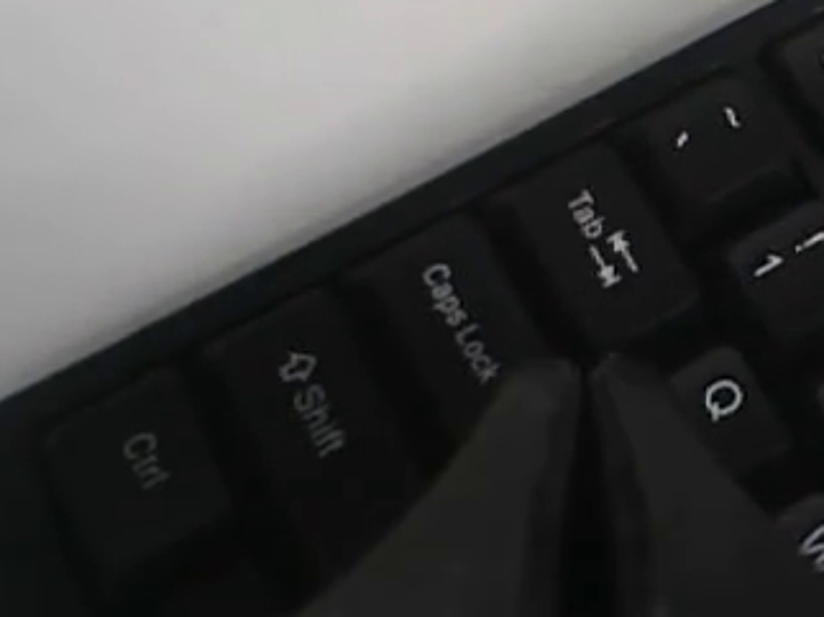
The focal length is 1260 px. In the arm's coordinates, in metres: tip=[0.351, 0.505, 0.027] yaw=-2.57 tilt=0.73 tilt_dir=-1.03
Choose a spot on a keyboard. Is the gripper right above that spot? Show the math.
Keyboard: at (815, 213)
Going straight down, the gripper lands at: (562, 549)
Error right in the image ≈ 0.029 m
Error up in the image ≈ 0.037 m
Image right, in the arm's axes = (cos(yaw), sin(yaw)) = (cos(-2.57), sin(-2.57)) = (-0.841, -0.541)
Image up, in the arm's axes = (-sin(yaw), cos(yaw)) = (0.541, -0.841)
Move = error right × image right + error up × image up = 0.029 × (-0.841, -0.541) + 0.037 × (0.541, -0.841) = (-0.004, -0.047) m
Target = tip + move = (0.351, 0.505) + (-0.004, -0.047) = (0.347, 0.458) m
Distance to move = √((-0.004)² + (-0.047)²) = 0.047 m
Lined up (within 0.02 m)? 0.047 ≥ 0.02, so no
